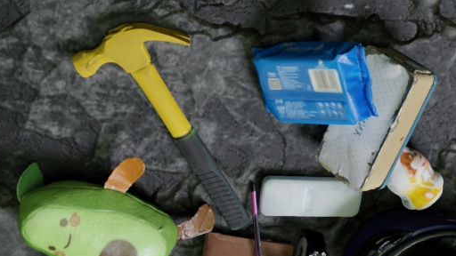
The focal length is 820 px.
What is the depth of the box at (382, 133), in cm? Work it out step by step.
Edges: (405, 55), (344, 183)
Real span ≈ 17.3 cm
Span in pixels = sqrt((405 - 344)^2 + (183 - 55)^2) = 142 px
Distance = focal length * real span / span in pixels = 820 * 17.3 / 142 = 99.9 cm
